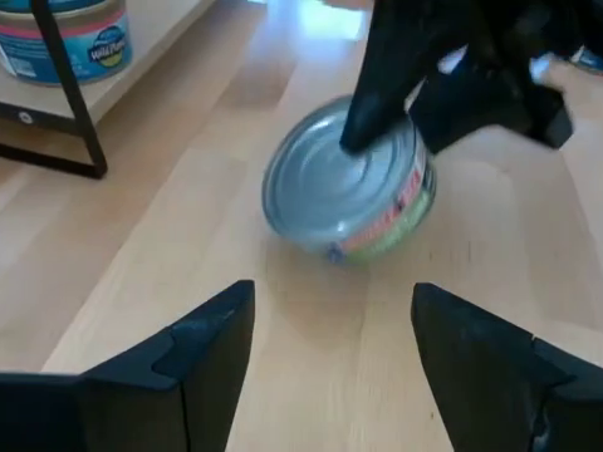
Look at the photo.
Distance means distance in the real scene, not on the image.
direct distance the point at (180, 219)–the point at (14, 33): 5.3 inches
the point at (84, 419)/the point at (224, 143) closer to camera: the point at (84, 419)
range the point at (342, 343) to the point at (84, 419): 7.0 inches
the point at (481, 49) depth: 7.0 inches
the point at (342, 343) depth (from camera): 8.0 inches
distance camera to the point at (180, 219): 9.6 inches
